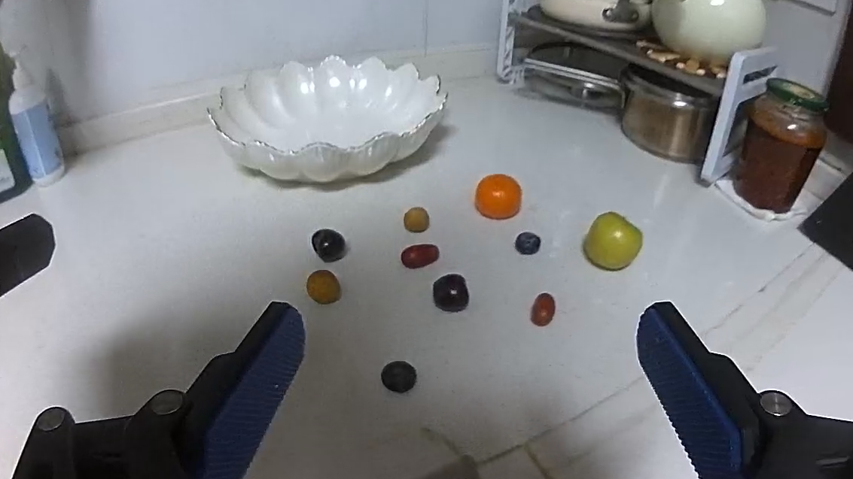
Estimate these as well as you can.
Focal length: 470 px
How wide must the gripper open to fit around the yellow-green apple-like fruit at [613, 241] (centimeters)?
5 cm.
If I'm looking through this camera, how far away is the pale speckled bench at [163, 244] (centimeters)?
37 cm.
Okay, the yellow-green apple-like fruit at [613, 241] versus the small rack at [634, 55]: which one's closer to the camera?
The yellow-green apple-like fruit.
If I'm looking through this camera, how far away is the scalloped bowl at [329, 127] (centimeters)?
58 cm.
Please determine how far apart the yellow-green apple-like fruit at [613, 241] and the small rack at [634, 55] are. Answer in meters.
0.28 m.
